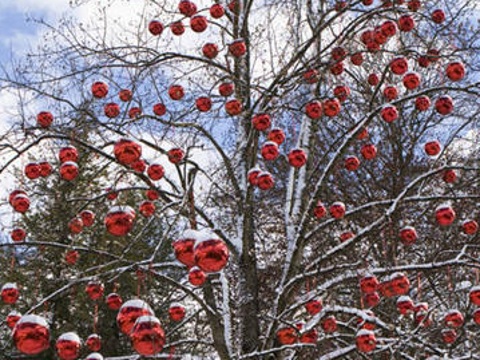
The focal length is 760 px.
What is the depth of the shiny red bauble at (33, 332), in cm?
525.0
